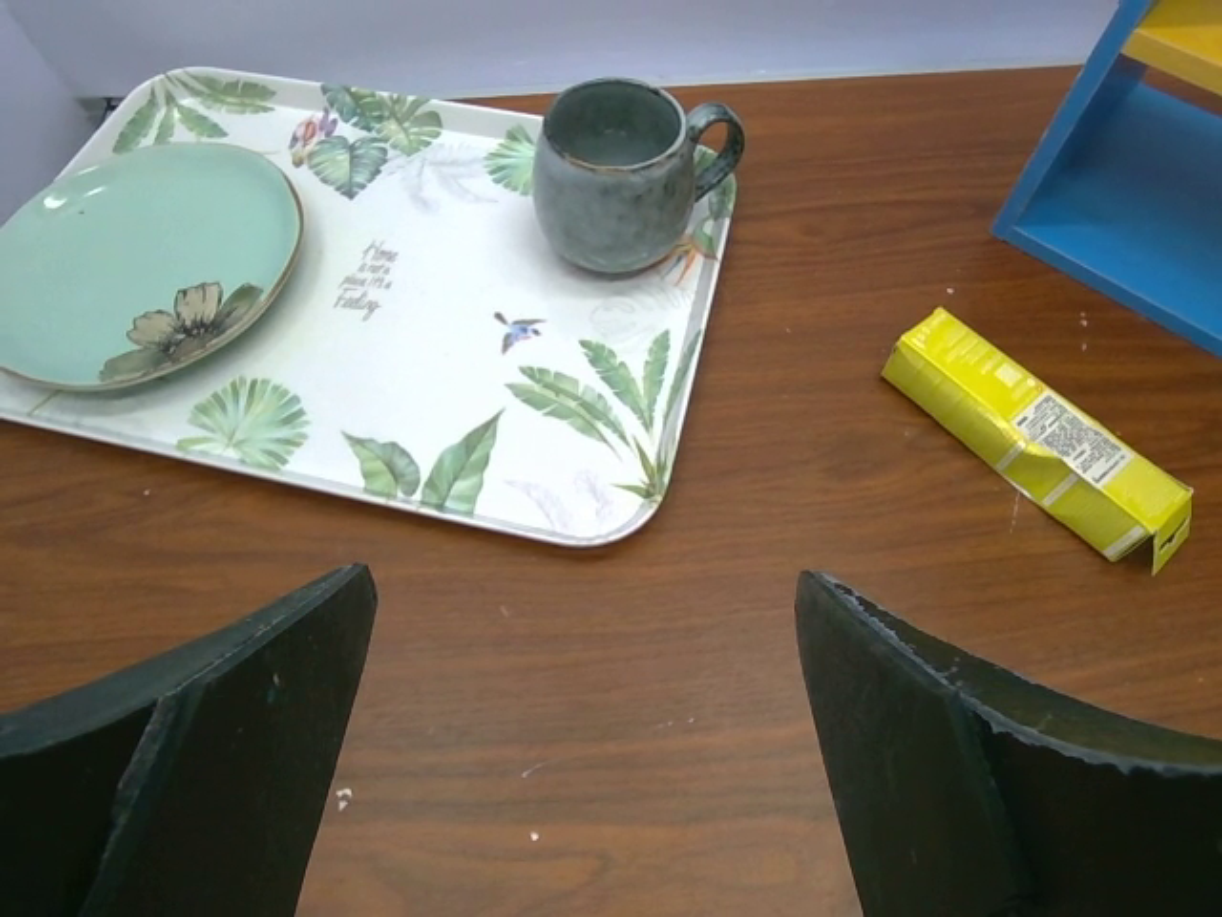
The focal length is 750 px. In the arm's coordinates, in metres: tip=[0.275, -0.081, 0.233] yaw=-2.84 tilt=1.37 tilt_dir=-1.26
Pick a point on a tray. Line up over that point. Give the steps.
Tray: pixel (434, 371)
Going straight down, the gripper lands at: (610, 761)
Offset right in the image ≈ -0.103 m
Offset up in the image ≈ 0.211 m
Image right, in the arm's axes = (cos(yaw), sin(yaw)) = (cos(-2.84), sin(-2.84)) = (-0.955, -0.297)
Image up, in the arm's axes = (-sin(yaw), cos(yaw)) = (0.297, -0.955)
Move = offset right * image right + offset up * image up = -0.103 * (-0.955, -0.297) + 0.211 * (0.297, -0.955) = (0.161, -0.171) m
Target = tip + move = (0.275, -0.081) + (0.161, -0.171) = (0.436, -0.252) m
Length of the move = sqrt(0.161^2 + (-0.171)^2) = 0.235 m
Lined up before the move (within 0.02 m)? 0.235 >= 0.02, so no
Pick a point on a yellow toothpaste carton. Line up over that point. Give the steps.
Yellow toothpaste carton: pixel (1037, 440)
Going straight down, the gripper lands at: (610, 761)
Offset right in the image ≈ 0.221 m
Offset up in the image ≈ 0.148 m
Image right, in the arm's axes = (cos(yaw), sin(yaw)) = (cos(-2.84), sin(-2.84)) = (-0.955, -0.297)
Image up, in the arm's axes = (-sin(yaw), cos(yaw)) = (0.297, -0.955)
Move = offset right * image right + offset up * image up = 0.221 * (-0.955, -0.297) + 0.148 * (0.297, -0.955) = (-0.167, -0.207) m
Target = tip + move = (0.275, -0.081) + (-0.167, -0.207) = (0.108, -0.288) m
Length of the move = sqrt((-0.167)^2 + (-0.207)^2) = 0.266 m
Lined up before the move (within 0.02 m)? 0.266 >= 0.02, so no
